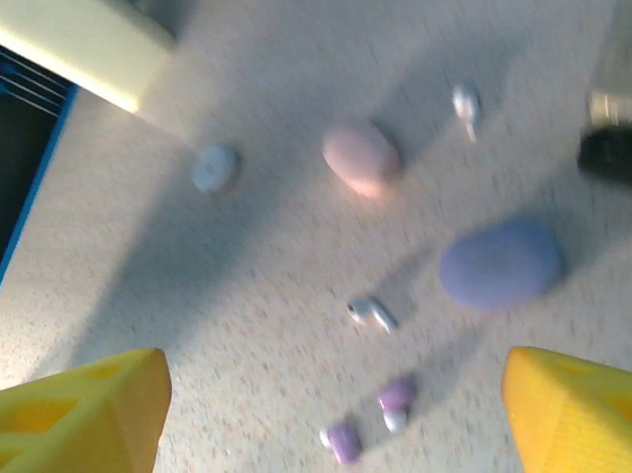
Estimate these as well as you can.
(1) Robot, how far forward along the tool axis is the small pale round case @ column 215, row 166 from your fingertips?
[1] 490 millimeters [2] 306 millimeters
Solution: [2]
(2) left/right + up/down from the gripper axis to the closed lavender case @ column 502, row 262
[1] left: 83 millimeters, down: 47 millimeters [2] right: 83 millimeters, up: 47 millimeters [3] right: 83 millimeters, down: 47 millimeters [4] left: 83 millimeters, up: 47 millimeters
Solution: [3]
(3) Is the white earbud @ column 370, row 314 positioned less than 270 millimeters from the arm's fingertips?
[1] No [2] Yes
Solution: [2]
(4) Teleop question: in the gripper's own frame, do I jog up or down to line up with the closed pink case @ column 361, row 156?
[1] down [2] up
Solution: [1]
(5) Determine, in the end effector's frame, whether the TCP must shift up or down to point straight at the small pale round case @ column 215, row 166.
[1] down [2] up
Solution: [1]
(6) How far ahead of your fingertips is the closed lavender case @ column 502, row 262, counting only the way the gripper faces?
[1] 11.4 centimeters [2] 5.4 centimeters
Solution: [1]
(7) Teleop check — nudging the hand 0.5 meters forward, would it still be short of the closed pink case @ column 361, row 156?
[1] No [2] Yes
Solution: [1]
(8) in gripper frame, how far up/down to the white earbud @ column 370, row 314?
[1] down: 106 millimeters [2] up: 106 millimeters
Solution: [1]
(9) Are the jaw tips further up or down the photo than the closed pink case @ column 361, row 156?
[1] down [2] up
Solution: [1]
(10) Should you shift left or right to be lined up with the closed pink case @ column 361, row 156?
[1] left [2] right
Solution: [2]
